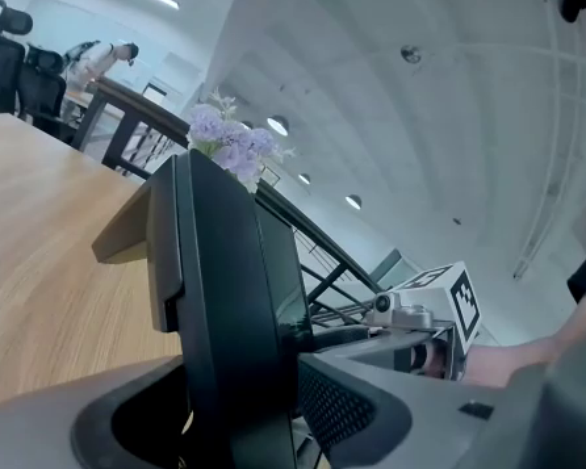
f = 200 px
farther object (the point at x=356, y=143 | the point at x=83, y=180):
the point at x=356, y=143
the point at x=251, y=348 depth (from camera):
0.092 meters
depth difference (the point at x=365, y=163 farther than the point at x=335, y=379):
4.848 meters
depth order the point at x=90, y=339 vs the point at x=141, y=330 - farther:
the point at x=141, y=330
